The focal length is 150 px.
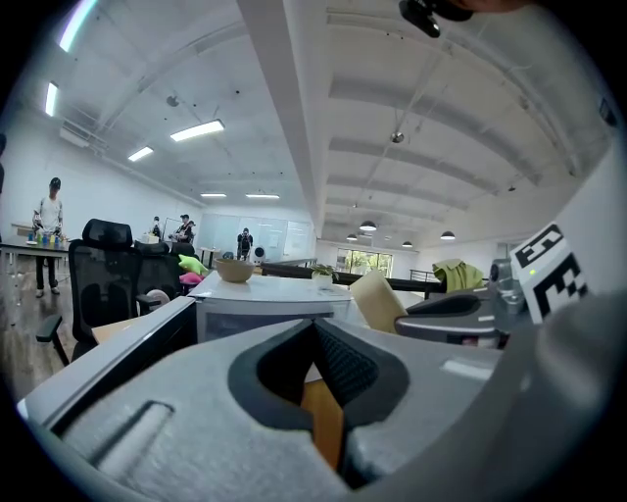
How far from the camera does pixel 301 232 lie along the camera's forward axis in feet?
18.361

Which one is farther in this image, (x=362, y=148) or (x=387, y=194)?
(x=387, y=194)

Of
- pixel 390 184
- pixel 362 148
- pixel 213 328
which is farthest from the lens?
pixel 390 184

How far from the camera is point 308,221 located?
5651 millimetres

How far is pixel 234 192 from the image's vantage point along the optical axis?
549.5 centimetres

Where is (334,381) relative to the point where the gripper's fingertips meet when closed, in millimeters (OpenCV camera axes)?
(6, 30, -38)

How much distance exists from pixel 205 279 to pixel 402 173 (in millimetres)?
4713

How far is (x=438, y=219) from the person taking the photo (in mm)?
5237

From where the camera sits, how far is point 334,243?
6.214m

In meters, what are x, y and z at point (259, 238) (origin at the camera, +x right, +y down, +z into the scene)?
(-2.017, -0.327, 5.397)

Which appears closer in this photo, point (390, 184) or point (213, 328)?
point (213, 328)

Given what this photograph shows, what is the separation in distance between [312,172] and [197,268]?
5.957 ft

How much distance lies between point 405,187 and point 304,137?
4.400 m

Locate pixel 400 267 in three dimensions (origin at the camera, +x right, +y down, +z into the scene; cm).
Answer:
(384.7, 87.1, 590.0)

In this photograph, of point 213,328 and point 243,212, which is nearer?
point 213,328

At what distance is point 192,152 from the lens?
3.016m

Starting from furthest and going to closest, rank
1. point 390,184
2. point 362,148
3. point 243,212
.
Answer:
point 243,212, point 390,184, point 362,148

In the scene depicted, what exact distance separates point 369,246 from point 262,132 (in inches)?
216.82

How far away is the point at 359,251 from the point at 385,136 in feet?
14.257

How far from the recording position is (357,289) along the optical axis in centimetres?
17.4

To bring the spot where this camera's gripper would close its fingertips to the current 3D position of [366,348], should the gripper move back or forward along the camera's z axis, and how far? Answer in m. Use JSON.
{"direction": "back", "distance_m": 0.047}

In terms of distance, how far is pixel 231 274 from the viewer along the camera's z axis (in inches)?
13.27

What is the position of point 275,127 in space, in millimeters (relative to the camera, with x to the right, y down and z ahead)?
(-755, -2465, 2512)

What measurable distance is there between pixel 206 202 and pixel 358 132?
5.804 meters

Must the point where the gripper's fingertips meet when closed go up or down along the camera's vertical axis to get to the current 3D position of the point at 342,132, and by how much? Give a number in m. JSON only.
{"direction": "up", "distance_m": 2.497}

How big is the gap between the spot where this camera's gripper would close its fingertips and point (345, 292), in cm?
34.9

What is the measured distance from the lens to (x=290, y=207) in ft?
19.166
